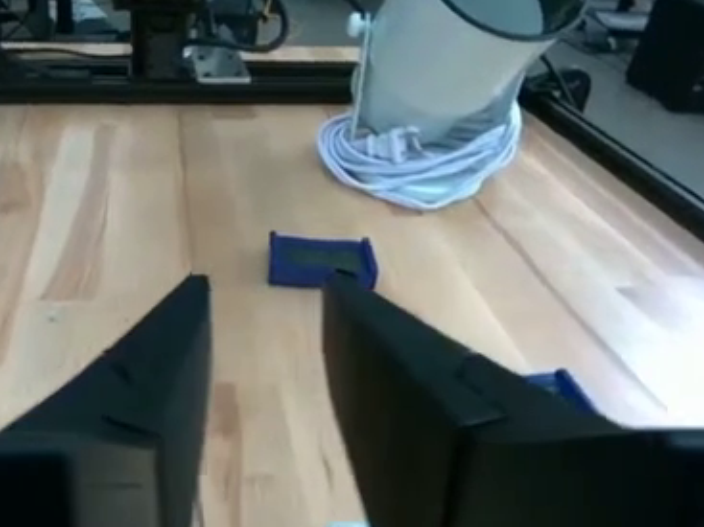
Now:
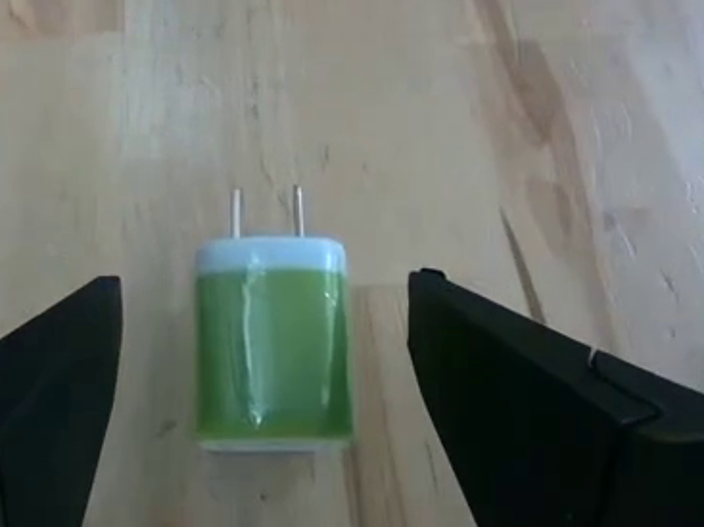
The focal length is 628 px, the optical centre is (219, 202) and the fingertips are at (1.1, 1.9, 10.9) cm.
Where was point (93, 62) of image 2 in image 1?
out of view
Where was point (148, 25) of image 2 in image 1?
[18, 363]
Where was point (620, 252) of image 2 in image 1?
[254, 497]
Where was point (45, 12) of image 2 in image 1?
out of view
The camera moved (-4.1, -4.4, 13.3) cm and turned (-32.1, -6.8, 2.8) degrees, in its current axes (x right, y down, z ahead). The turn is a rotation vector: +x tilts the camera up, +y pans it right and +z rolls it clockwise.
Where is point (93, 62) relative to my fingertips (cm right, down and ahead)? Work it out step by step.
Same point in image 1: out of view, so can't triangulate
Depth ~ 17.2 cm
Right of the camera = (x - centre x) * depth / focal length = (93 - 219) * 17.2 / 628 = -3.5 cm
Down from the camera = (y - centre y) * depth / focal length = (62 - 202) * 17.2 / 628 = -3.8 cm
Offset = (right, down, depth) - fingertips = (-3.5, -3.8, 17.2) - (1.1, 1.9, 10.9) = (-4.6, -5.7, 6.3) cm
Between the fingers? no
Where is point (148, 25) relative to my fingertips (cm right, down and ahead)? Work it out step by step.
Same point in image 1: (18, 363)
Lens distortion: small
With the camera's turn undone = (18, 363) rotated by (32.1, 6.8, -2.8) degrees = (96, 10)
Disparity in x = 96 - 148 = -52 px
Pixels from centre = 96 - 219 = -123 px
Depth = (focal length * move right - pixels from centre * move ahead) / disparity = (628 * (-4.1) - (-123) * 13.3) / (-52) = (-2574.8 - (-1635.9)) / (-52) = -938.9 / (-52) = 18.1 cm
Right of the camera = (x - centre x) * depth / focal length = (148 - 219) * 18.1 / 628 = -2.0 cm
Down from the camera = (y - centre y) * depth / focal length = (25 - 202) * 18.1 / 628 = -5.1 cm
Offset = (right, down, depth) - fingertips = (-2.0, -5.1, 18.1) - (1.1, 1.9, 10.9) = (-3.1, -7.0, 7.2) cm
Between the fingers? no
